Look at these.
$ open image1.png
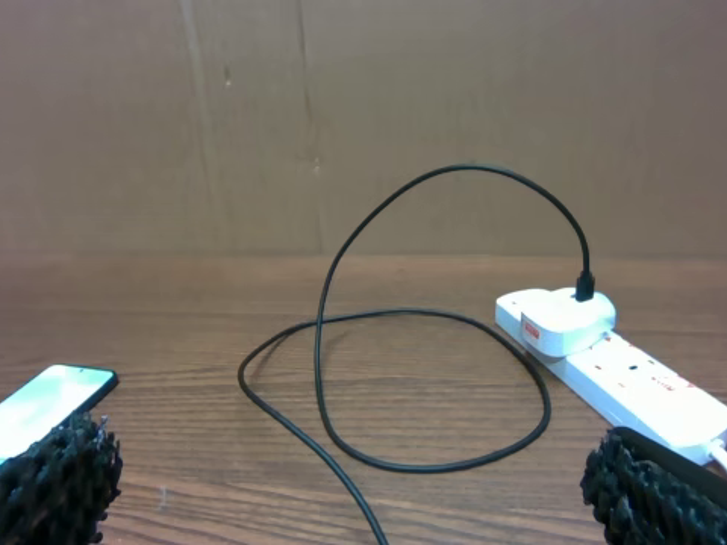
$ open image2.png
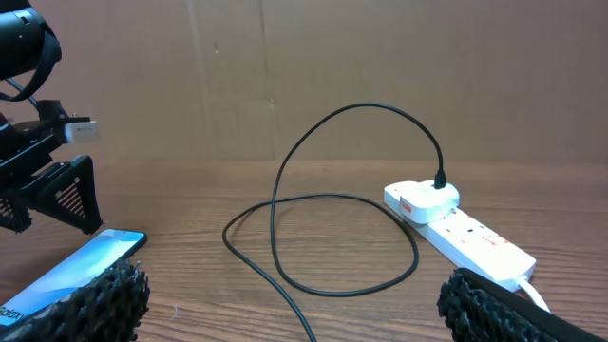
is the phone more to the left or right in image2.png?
left

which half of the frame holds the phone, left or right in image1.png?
left

